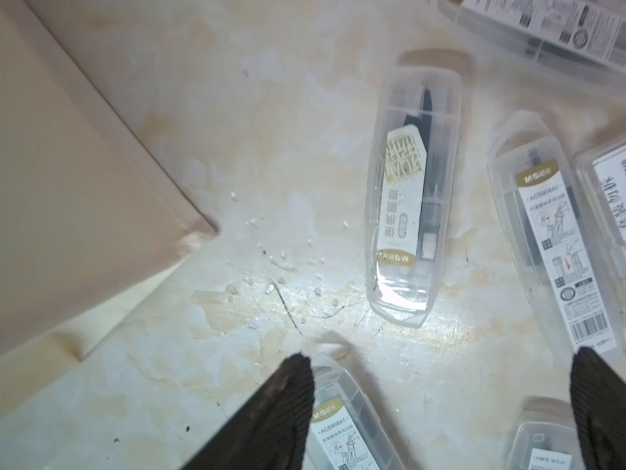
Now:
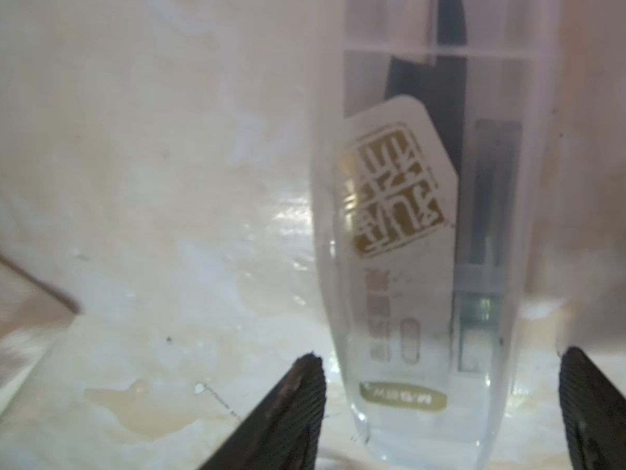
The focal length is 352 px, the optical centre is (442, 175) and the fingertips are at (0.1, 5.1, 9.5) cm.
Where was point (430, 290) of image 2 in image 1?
[413, 200]
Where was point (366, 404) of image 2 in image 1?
[378, 264]
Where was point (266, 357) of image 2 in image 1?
[318, 263]
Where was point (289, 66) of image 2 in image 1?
[364, 115]
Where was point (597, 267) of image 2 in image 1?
[481, 211]
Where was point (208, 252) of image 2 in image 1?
[304, 197]
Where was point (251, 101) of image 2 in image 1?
[344, 128]
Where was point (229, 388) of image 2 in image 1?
[289, 287]
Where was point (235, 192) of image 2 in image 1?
[327, 169]
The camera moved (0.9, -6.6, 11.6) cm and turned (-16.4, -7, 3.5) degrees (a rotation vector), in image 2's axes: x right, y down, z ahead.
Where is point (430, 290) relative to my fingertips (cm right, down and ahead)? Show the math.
In image 1: (413, 200)
Lens distortion: small
With the camera's turn undone = (413, 200) rotated by (16.4, 7, -3.5) degrees = (455, 98)
Shift in y = 98 - 290 = -192 px
Pixels from centre = 98 - 175 = -77 px
Depth = (focal length * move down - pixels from centre * move ahead) / shift = (352 * (-6.6) - (-77) * 11.6) / (-192) = (-2323.2 - (-893.2)) / (-192) = -1430 / (-192) = 7.4 cm
Right of the camera = (x - centre x) * depth / focal length = (430 - 442) * 7.4 / 352 = -0.3 cm
Down from the camera = (y - centre y) * depth / focal length = (290 - 175) * 7.4 / 352 = 2.4 cm
From the fingertips = (right, down, depth) - fingertips = (-0.3, 2.4, 7.4) - (0.1, 5.1, 9.5) = (-0.4, -2.7, -2.1) cm
If I closed now, would that point be between the fingertips? no
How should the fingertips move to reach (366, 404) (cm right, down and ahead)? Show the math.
In image 1: (378, 264)
Lens distortion: small
With the camera's turn undone = (378, 264) rotated by (16.4, 7, -3.5) degrees = (425, 163)
Shift in y = 163 - 404 = -241 px
Pixels from centre = 163 - 175 = -12 px
Depth = (focal length * move down - pixels from centre * move ahead) / shift = (352 * (-6.6) - (-12) * 11.6) / (-241) = (-2323.2 - (-139.2)) / (-241) = -2184 / (-241) = 9.1 cm
Right of the camera ≈ -2.0 cm
Down from the camera ≈ 5.5 cm
From the fingertips = (right, down, depth) - fingertips = (-2.0, 5.5, 9.1) - (0.1, 5.1, 9.5) = (-2.1, 0.4, -0.4) cm
If I closed now, would that point be between the fingertips? maybe
